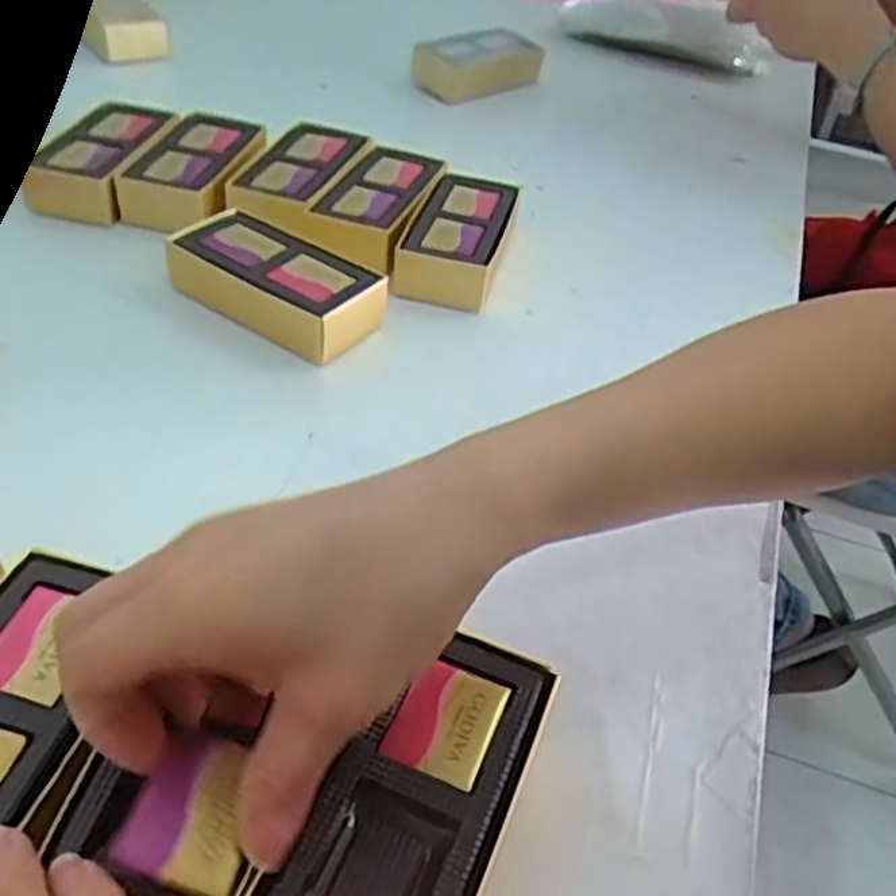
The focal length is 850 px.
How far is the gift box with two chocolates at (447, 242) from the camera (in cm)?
54.0
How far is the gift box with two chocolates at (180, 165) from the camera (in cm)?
56.5
